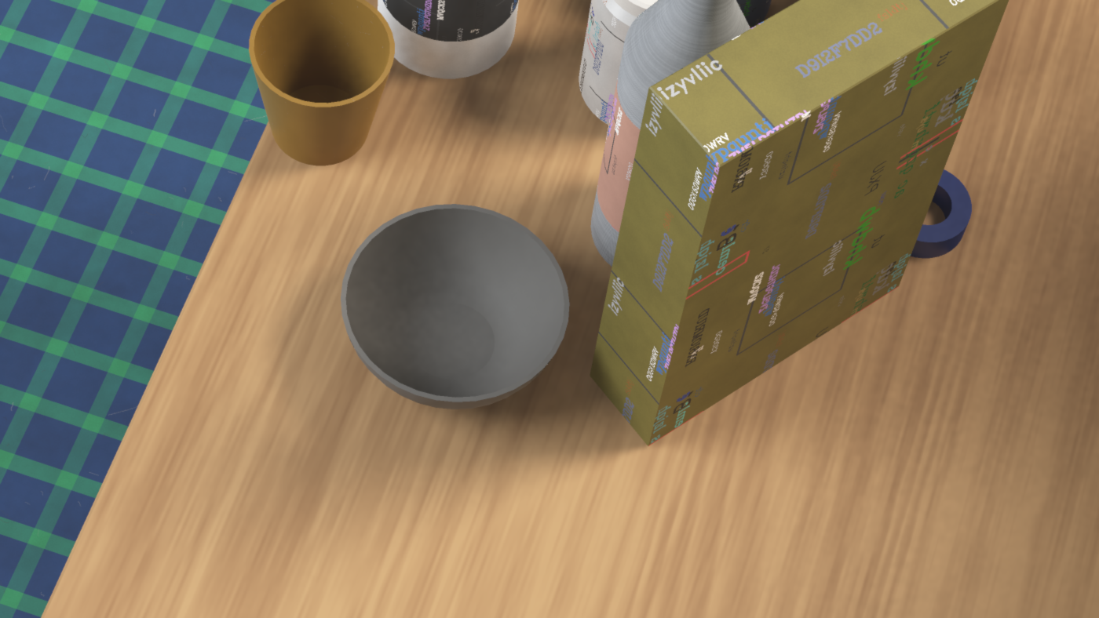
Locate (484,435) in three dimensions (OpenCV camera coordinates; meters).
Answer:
(-0.038, 0.074, 1.610)

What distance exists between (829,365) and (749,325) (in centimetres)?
10.8

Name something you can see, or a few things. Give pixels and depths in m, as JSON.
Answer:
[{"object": "bowl", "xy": [454, 305], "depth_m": 1.647}]

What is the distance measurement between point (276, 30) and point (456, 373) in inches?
9.30

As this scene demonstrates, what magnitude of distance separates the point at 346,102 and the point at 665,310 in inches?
9.86

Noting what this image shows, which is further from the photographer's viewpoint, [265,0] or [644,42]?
[265,0]

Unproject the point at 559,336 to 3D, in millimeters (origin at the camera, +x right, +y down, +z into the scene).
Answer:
(6, 16, 1588)

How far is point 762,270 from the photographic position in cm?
150.8

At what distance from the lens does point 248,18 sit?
2539mm

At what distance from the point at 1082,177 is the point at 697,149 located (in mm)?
455

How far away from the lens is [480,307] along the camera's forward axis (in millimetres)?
1647

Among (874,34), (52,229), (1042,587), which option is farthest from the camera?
(52,229)

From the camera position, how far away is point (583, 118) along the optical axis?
5.666 feet

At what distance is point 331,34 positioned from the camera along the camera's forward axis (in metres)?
1.68

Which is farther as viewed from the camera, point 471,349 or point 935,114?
point 471,349

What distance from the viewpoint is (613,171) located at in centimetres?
160.2

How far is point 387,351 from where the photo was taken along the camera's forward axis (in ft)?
5.32

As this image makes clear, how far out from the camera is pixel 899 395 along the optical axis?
5.403 feet
